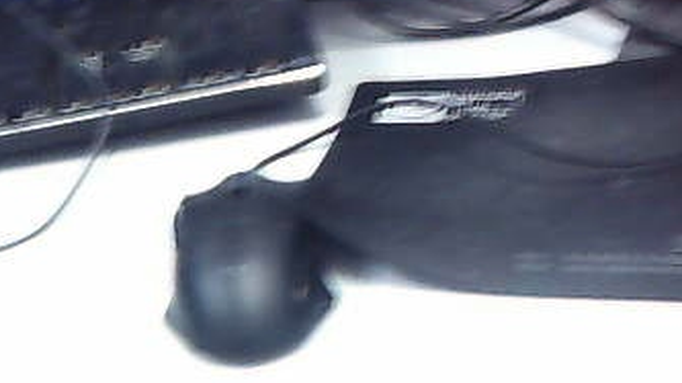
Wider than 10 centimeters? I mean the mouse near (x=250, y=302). Nope
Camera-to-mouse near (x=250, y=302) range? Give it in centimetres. 33.9
